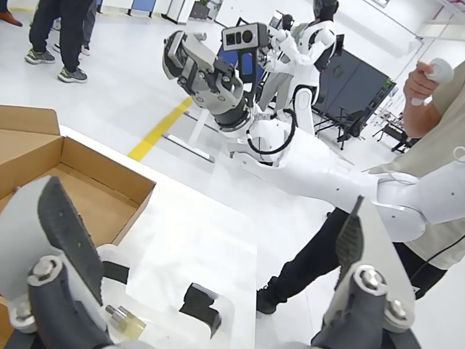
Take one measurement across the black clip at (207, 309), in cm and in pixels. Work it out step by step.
Physical size ≈ 6.4 cm
Edges: (185, 293), (221, 320)
Apparent size = √((221 − 185)² + (320 − 293)²) = 45 px
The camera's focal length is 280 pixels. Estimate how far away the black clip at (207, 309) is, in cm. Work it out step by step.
Distance from the camera = focal length × physical size ÷ apparent size = 280 × 6.4 ÷ 45 = 39.8 cm
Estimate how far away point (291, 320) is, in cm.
144.5
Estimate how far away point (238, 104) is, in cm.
41.8
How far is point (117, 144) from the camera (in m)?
1.917
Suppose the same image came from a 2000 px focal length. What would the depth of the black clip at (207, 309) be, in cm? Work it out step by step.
Distance from the camera = focal length × physical size ÷ apparent size = 2000 × 6.4 ÷ 45 = 284.4 cm
